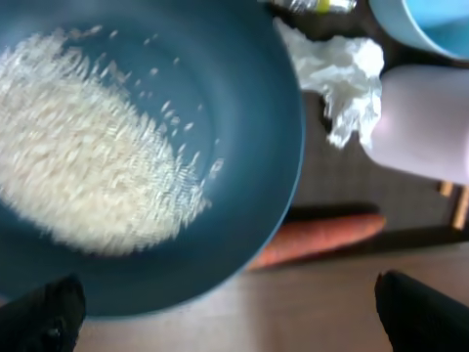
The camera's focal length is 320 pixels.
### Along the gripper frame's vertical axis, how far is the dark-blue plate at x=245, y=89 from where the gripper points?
Up by 3.6 centimeters.

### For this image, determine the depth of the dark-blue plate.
~19.0 centimeters.

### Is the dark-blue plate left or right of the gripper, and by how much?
Right by 1.1 centimeters.

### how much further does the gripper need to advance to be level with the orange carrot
~11.6 centimeters.

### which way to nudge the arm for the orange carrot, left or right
Right.

